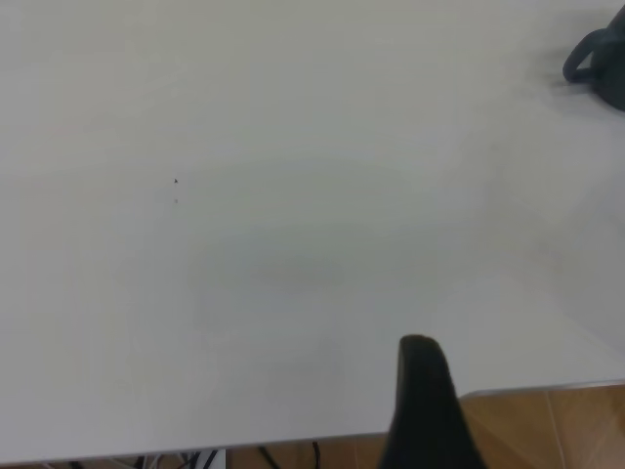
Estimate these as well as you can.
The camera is 471 mm above the table.
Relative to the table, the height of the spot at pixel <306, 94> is 0 mm.
